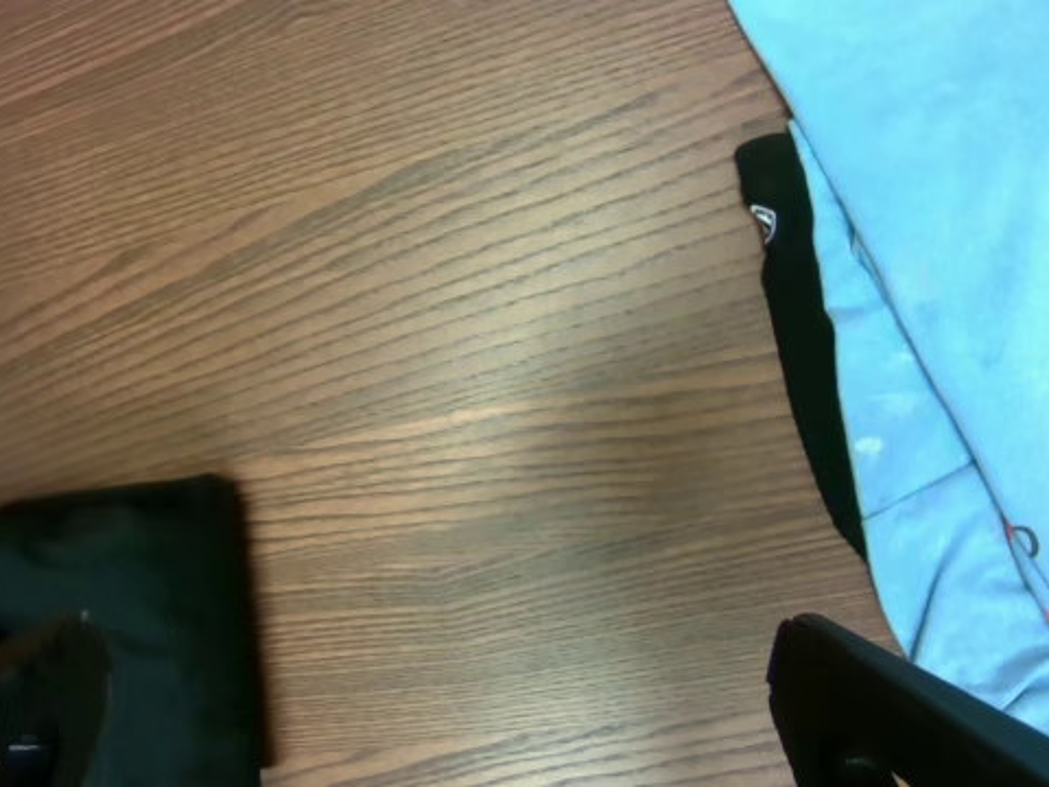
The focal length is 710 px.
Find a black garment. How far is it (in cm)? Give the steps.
Pixel: (765, 156)
Opposite edges: (763, 139), (854, 549)
Size in the image = sqrt((854 - 763)^2 + (549 - 139)^2) = 420 px
True size: about 17.7 cm
Distance = focal length * true size / size in the image = 710 * 17.7 / 420 = 29.9 cm
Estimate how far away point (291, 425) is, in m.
0.36
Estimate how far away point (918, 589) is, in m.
0.29
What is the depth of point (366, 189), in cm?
33.7
